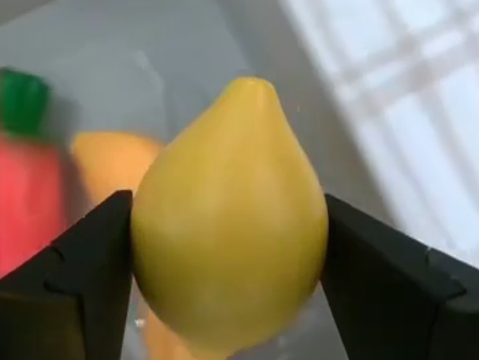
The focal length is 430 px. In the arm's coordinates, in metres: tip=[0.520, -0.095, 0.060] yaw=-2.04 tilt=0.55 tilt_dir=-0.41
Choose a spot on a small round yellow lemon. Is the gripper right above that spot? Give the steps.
Small round yellow lemon: pixel (230, 218)
Going straight down, the gripper lands at: (234, 217)
Offset right in the picture ~ -0.002 m
Offset up in the picture ~ -0.001 m
Picture right, in the arm's axes = (cos(yaw), sin(yaw)) = (cos(-2.04), sin(-2.04)) = (-0.452, -0.892)
Picture up, in the arm's axes = (-sin(yaw), cos(yaw)) = (0.892, -0.452)
Move = offset right * picture right + offset up * picture up = -0.002 * (-0.452, -0.892) + (-0.001) * (0.892, -0.452) = (0.000, 0.002) m
Target = tip + move = (0.520, -0.095) + (0.000, 0.002) = (0.520, -0.093) m
Length of the move = sqrt(0.000**2 + 0.002**2) = 0.002 m
Lined up (within 0.02 m)? 0.002 < 0.02, so yes
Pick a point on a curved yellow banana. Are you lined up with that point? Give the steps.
Curved yellow banana: pixel (109, 166)
Going straight down, the gripper lands at: (234, 217)
Offset right in the picture ~ -0.038 m
Offset up in the picture ~ 0.017 m
Picture right, in the arm's axes = (cos(yaw), sin(yaw)) = (cos(-2.04), sin(-2.04)) = (-0.452, -0.892)
Picture up, in the arm's axes = (-sin(yaw), cos(yaw)) = (0.892, -0.452)
Move = offset right * picture right + offset up * picture up = -0.038 * (-0.452, -0.892) + 0.017 * (0.892, -0.452) = (0.032, 0.026) m
Target = tip + move = (0.520, -0.095) + (0.032, 0.026) = (0.552, -0.069) m
Length of the move = sqrt(0.032**2 + 0.026**2) = 0.041 m
Lined up (within 0.02 m)? 0.041 >= 0.02, so no
